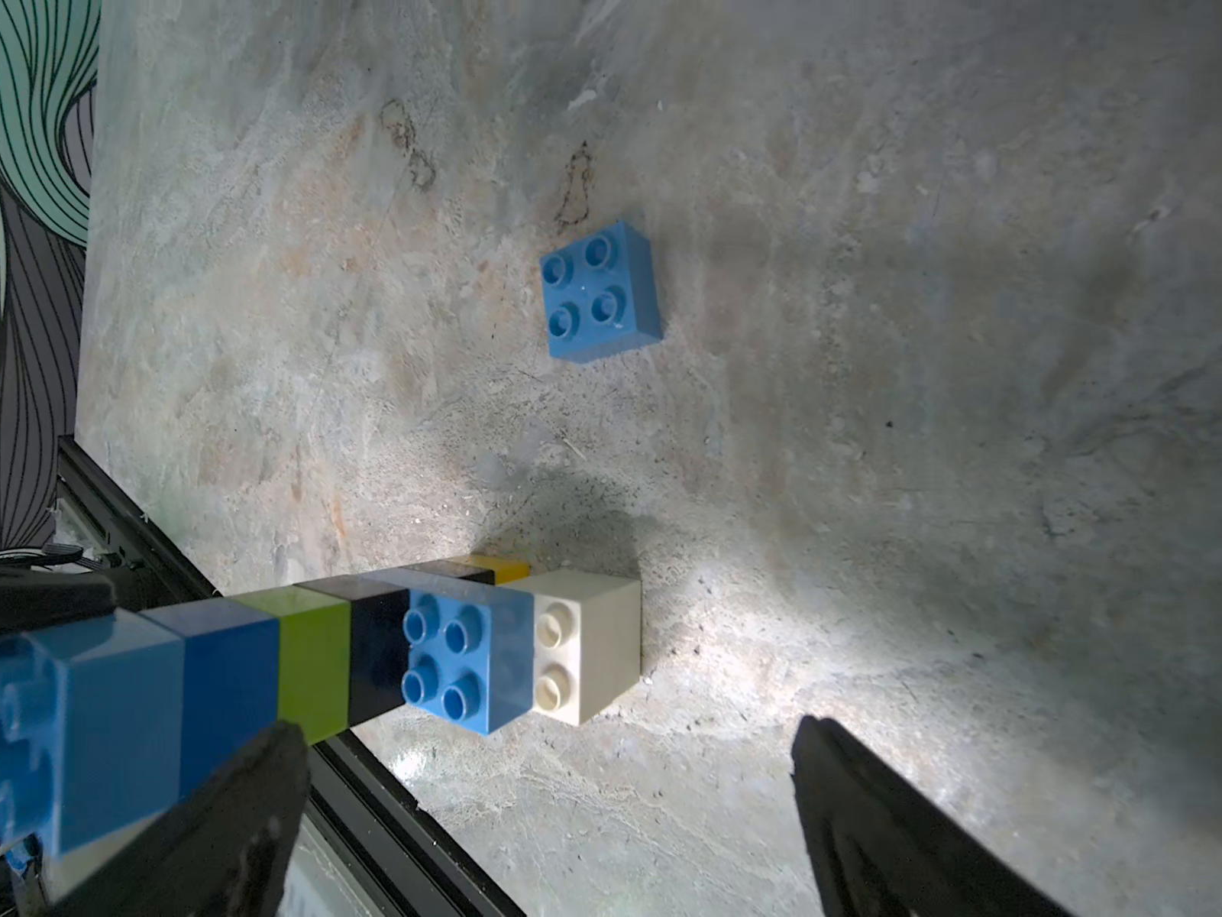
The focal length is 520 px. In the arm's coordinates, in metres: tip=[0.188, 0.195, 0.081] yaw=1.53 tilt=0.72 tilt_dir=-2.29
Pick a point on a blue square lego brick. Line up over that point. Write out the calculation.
Blue square lego brick: at (600, 303)
Where the gripper would land: (687, 621)
Error right in the picture ≈ -0.021 m
Error up in the picture ≈ 0.090 m
Picture right, in the arm's axes = (cos(yaw), sin(yaw)) = (cos(1.53), sin(1.53)) = (0.041, 0.999)
Picture up, in the arm's axes = (-sin(yaw), cos(yaw)) = (-0.999, 0.041)
Move = error right × picture right + error up × picture up = -0.021 × (0.041, 0.999) + 0.090 × (-0.999, 0.041) = (-0.091, -0.017) m
New position = tip + move = (0.188, 0.195) + (-0.091, -0.017) = (0.097, 0.178) m
Distance to move = √((-0.091)² + (-0.017)²) = 0.093 m
Lined up to begin with (within 0.02 m)? 0.093 ≥ 0.02, so no
